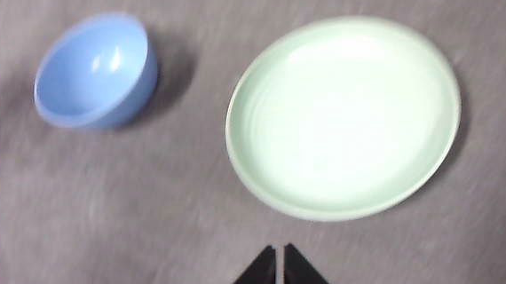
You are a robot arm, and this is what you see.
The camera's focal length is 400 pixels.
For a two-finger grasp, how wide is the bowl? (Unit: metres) ~0.132 m
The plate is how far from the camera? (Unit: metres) ~0.371 m
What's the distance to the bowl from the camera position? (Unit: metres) ~0.466 m
